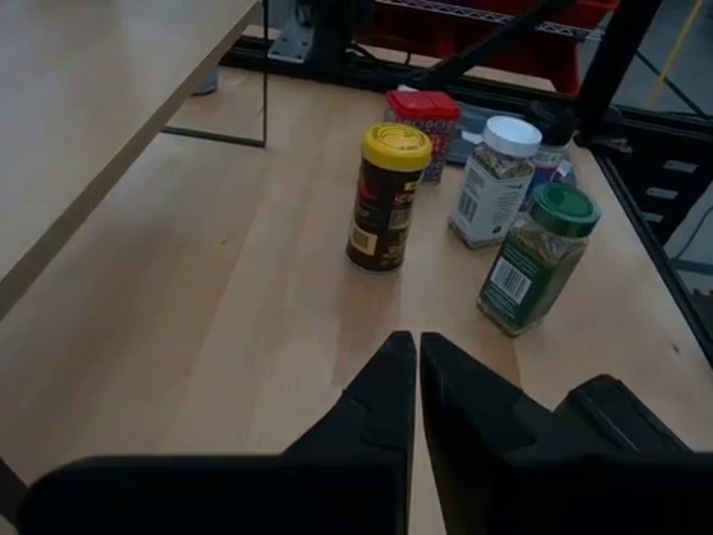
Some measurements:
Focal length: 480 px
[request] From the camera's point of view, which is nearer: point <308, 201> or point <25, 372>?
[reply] point <25, 372>
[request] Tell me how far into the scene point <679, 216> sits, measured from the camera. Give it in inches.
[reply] 28.3
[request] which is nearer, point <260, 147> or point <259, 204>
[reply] point <259, 204>
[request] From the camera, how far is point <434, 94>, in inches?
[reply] 18.7
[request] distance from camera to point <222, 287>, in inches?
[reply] 14.0
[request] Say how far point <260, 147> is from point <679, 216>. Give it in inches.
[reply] 25.1
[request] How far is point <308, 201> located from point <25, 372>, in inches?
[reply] 9.9
